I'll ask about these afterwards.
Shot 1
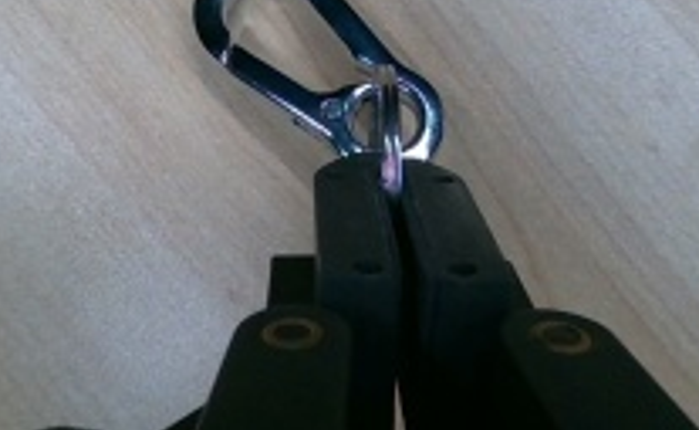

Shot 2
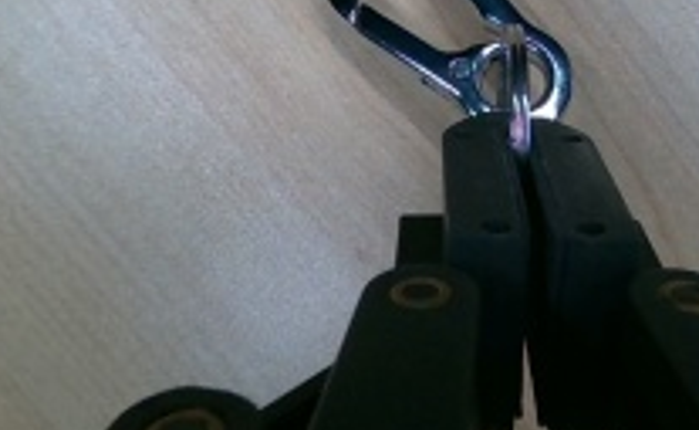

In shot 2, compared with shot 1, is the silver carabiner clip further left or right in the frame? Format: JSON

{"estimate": "right"}

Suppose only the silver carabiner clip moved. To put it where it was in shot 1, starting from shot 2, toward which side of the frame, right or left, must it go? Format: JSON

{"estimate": "left"}

